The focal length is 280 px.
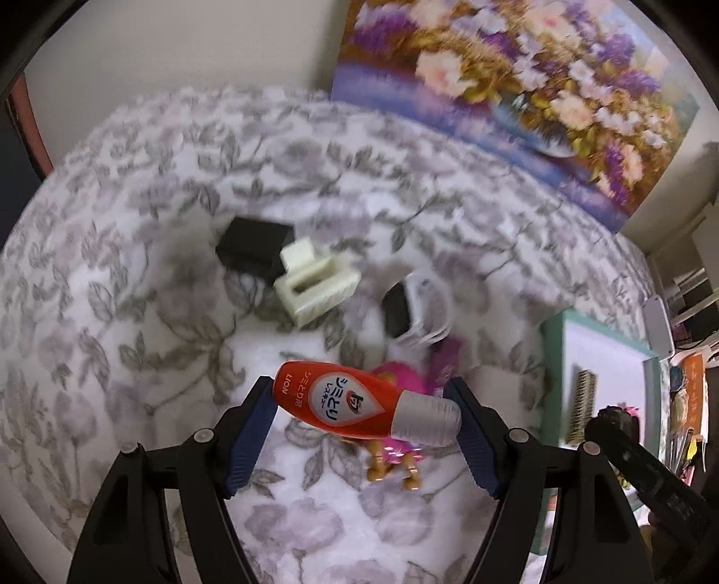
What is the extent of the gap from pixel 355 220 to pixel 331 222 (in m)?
0.022

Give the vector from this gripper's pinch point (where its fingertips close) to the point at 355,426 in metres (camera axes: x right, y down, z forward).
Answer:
(-0.001, 0.008, -0.038)

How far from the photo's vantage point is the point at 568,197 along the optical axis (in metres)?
0.352

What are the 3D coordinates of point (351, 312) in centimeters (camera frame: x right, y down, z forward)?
(-0.5, 0.3, 20.6)

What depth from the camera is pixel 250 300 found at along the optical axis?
19.6cm

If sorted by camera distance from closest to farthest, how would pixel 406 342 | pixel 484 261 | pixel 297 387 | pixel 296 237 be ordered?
pixel 297 387 → pixel 406 342 → pixel 296 237 → pixel 484 261

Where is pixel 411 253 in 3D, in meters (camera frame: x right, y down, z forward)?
(0.047, -0.049, 0.237)

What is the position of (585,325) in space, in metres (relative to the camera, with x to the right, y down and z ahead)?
(0.244, 0.018, 0.222)

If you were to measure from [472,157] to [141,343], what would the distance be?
441mm

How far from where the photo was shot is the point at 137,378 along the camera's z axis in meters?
0.154

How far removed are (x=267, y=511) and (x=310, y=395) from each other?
118 mm

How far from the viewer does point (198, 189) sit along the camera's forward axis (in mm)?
230

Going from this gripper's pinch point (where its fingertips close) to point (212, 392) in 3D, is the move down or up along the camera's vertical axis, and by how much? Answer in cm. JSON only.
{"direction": "down", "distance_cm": 2.3}

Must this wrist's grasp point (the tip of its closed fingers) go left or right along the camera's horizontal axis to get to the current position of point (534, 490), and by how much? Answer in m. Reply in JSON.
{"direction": "right", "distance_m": 0.043}

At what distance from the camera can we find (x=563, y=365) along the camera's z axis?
0.187 metres

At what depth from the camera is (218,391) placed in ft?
0.545

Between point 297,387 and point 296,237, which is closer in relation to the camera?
point 297,387

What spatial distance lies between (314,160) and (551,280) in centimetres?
30.1

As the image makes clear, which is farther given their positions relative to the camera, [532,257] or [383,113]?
[383,113]

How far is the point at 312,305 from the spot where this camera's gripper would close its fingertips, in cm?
6.4

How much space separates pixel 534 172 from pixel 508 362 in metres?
0.340

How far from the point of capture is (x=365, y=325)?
0.204 meters

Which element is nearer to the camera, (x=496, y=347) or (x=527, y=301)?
(x=496, y=347)

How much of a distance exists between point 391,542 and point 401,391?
0.469 ft

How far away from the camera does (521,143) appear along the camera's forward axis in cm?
31.5

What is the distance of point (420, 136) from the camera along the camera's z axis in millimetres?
325

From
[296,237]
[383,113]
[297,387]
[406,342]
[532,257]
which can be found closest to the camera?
[297,387]
